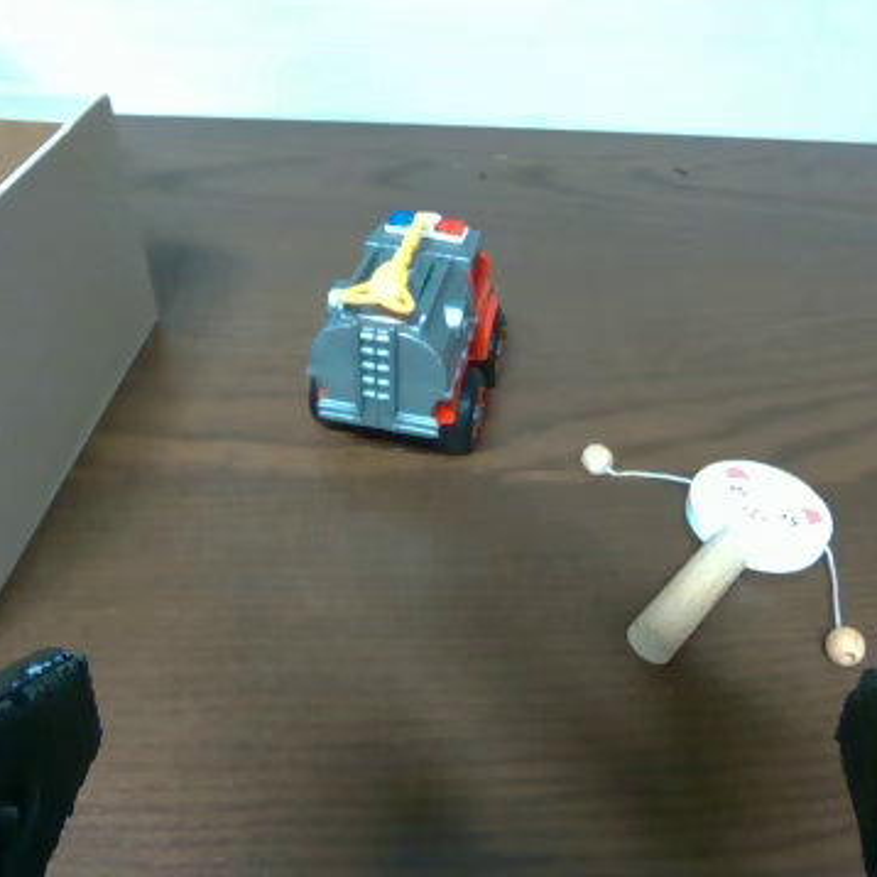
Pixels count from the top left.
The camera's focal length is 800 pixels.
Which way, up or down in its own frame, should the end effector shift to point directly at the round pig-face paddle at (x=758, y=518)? Move down.
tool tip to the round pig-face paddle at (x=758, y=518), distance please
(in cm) Estimated at 20.4cm.
